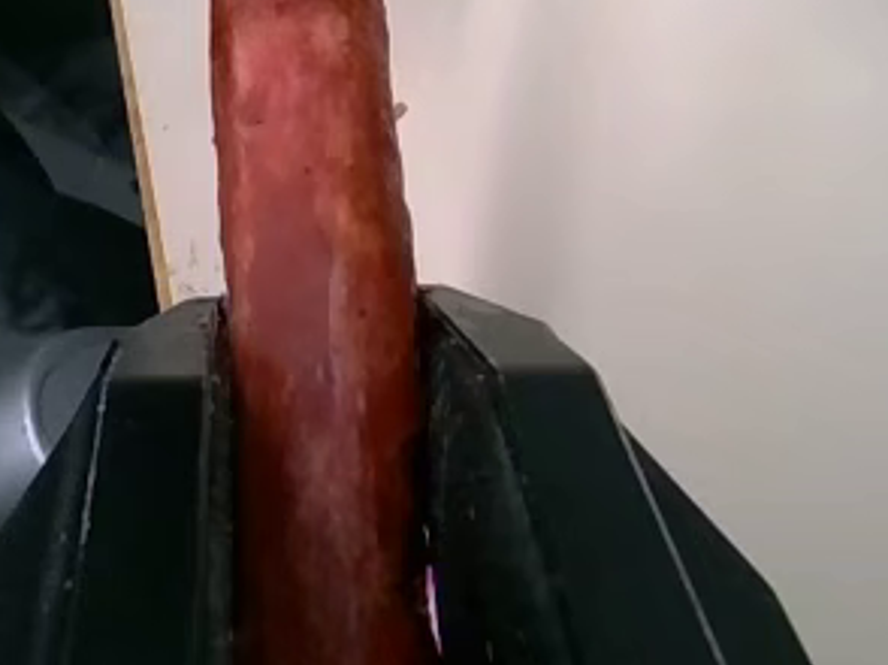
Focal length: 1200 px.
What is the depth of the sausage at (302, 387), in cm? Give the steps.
True size ≈ 1.3 cm
Endpoints: (234, 390), (419, 384)
Apparent size = √((419 - 234)² + (390 - 384)²) = 185 px
Distance = focal length × true size / apparent size = 1200 × 1.3 / 185 = 8.4 cm
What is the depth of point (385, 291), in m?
0.082
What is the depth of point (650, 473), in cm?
6.9
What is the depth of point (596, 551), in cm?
6.3
